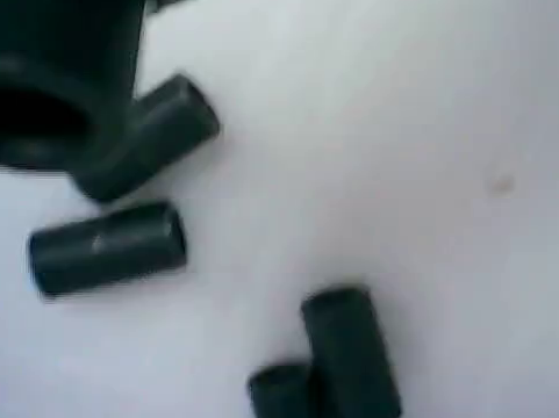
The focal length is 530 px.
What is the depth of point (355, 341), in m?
0.25
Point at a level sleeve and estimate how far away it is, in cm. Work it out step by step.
Location: (107, 250)
Edges: (99, 217), (115, 282)
Span in the image = sqrt((115 - 99)^2 + (282 - 217)^2) = 67 px
Actual span: about 3.3 cm
Depth = focal length * actual span / span in the image = 530 * 3.3 / 67 = 26.1 cm
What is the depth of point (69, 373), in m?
0.25
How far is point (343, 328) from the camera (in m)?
0.25
